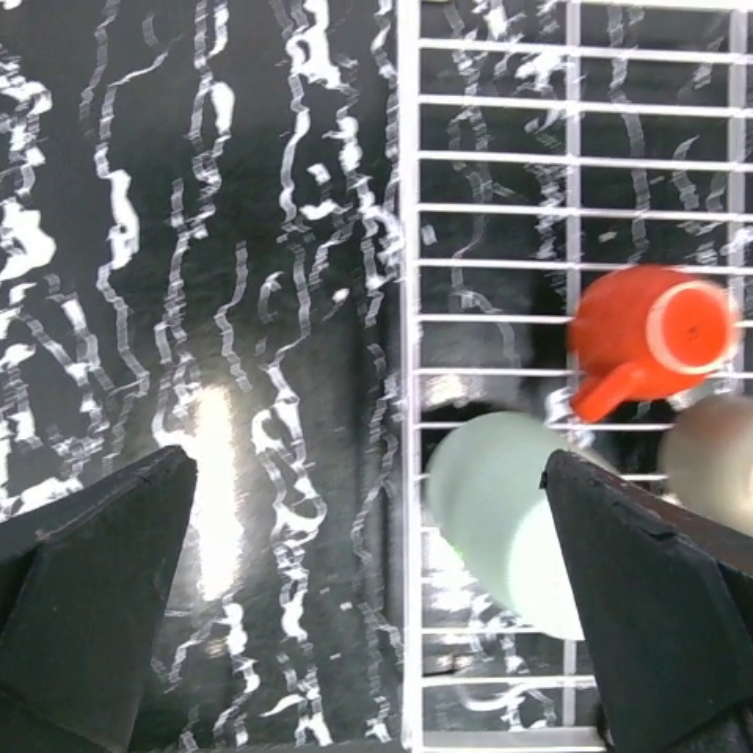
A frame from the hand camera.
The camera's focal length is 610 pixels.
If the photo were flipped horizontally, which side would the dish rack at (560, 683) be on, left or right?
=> left
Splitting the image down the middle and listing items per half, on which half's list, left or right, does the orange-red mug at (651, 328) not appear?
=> left
